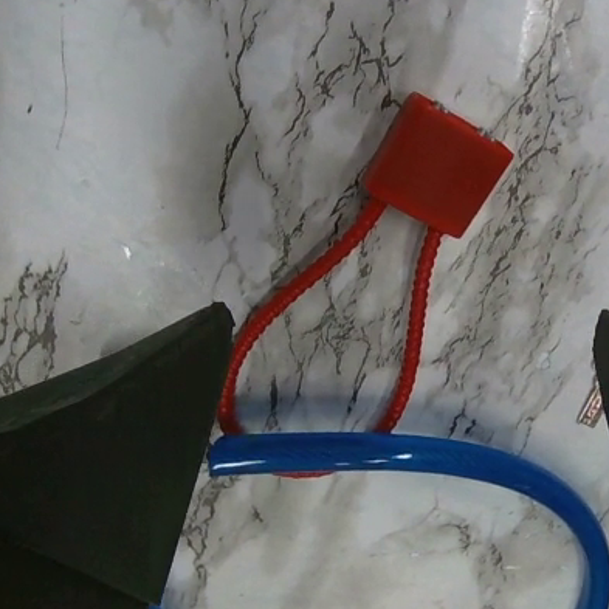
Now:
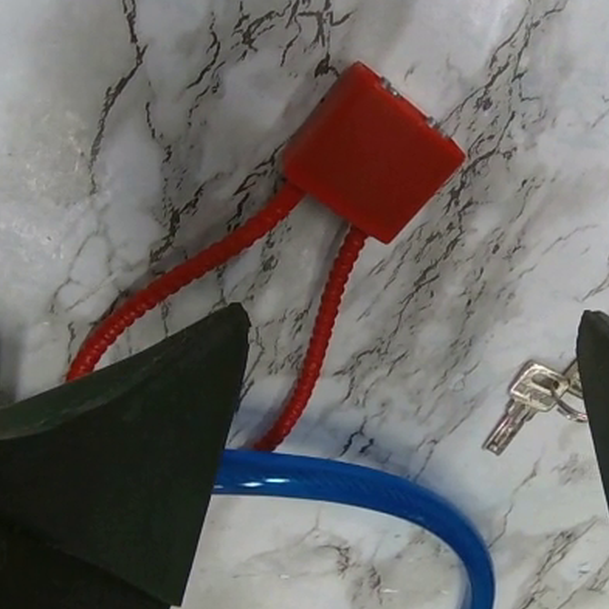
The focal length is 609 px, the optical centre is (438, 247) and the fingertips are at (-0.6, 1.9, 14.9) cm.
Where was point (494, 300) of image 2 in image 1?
[564, 281]
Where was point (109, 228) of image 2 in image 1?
[238, 256]
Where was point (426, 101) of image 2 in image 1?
[476, 115]
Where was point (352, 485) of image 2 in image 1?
[458, 459]
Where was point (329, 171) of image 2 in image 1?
[402, 183]
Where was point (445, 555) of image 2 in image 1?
[559, 531]
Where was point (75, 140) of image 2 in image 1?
[206, 189]
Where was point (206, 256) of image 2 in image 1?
[314, 269]
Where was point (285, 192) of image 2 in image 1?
[370, 208]
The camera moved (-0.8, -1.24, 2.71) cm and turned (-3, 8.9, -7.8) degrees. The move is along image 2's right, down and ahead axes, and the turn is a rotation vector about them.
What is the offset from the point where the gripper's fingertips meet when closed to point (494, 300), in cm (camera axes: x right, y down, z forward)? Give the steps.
Same point in image 1: (564, 281)
Lens distortion: small
Corrected for the turn = (564, 281) rotated by (3, -8.9, 7.8) degrees = (464, 259)
Parallax in y = 259 - 300 = -41 px
Pixels from centre = 259 - 247 = 12 px
Depth = (focal length * move down - pixels from centre * move ahead) / parallax = (609 * (-1.24) - 12 * 2.71) / (-41) = (-755.16 - 32.52) / (-41) = -787.68 / (-41) = 19.2 cm
Right of the camera = (x - centre x) * depth / focal length = (494 - 438) * 19.2 / 609 = 1.8 cm
Down from the camera = (y - centre y) * depth / focal length = (300 - 247) * 19.2 / 609 = 1.7 cm
Offset = (right, down, depth) - fingertips = (1.8, 1.7, 19.2) - (-0.6, 1.9, 14.9) = (2.4, -0.2, 4.3) cm
Between the fingers? no
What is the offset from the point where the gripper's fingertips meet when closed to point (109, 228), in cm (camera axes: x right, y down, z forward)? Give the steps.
Same point in image 1: (238, 256)
Lens distortion: small
Corrected for the turn = (238, 256) rotated by (3, -8.9, 7.8) degrees = (129, 188)
Parallax in y = 188 - 228 = -40 px
Pixels from centre = 188 - 247 = -59 px
Depth = (focal length * move down - pixels from centre * move ahead) / parallax = (609 * (-1.24) - (-59) * 2.71) / (-40) = (-755.16 - (-159.89)) / (-40) = -595.27 / (-40) = 14.9 cm
Right of the camera = (x - centre x) * depth / focal length = (109 - 438) * 14.9 / 609 = -8.0 cm
Down from the camera = (y - centre y) * depth / focal length = (228 - 247) * 14.9 / 609 = -0.5 cm
Offset = (right, down, depth) - fingertips = (-8.0, -0.5, 14.9) - (-0.6, 1.9, 14.9) = (-7.4, -2.4, 0.0) cm
Between the fingers? no
